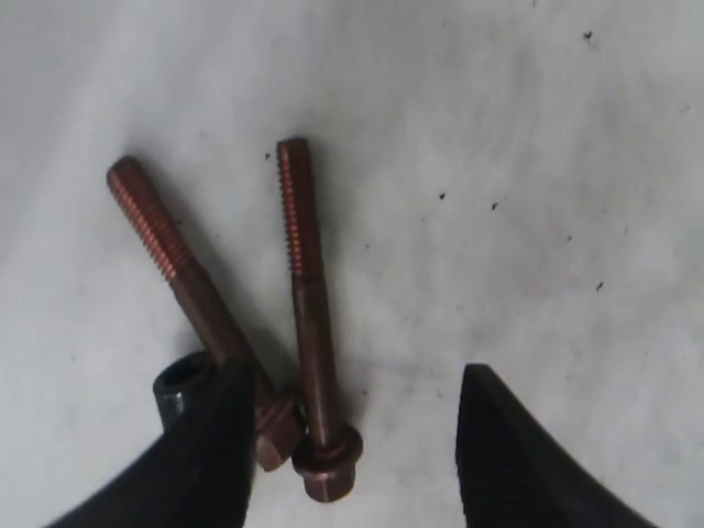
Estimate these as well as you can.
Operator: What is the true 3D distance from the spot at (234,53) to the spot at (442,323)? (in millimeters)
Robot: 92 mm.
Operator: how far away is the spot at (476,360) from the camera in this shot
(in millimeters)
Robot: 160 mm.
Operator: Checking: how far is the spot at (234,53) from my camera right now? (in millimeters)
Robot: 133 mm.
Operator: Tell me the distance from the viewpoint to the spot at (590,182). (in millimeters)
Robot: 142 mm.
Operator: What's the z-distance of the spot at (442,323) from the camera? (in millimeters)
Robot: 157 mm.
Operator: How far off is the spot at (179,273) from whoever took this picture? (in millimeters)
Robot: 138 mm.
